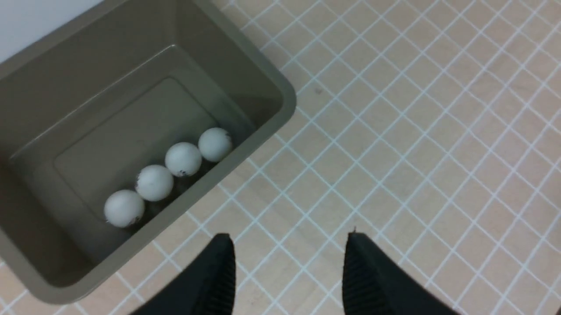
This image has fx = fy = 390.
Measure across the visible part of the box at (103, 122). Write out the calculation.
Real size ≈ 22.4 cm
Opposite edges: (35, 42), (182, 213)
Size in the image = √((182 − 35)² + (213 − 42)²) = 225 px
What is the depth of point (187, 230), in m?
0.45
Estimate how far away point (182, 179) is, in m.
0.46
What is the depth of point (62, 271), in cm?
36.6
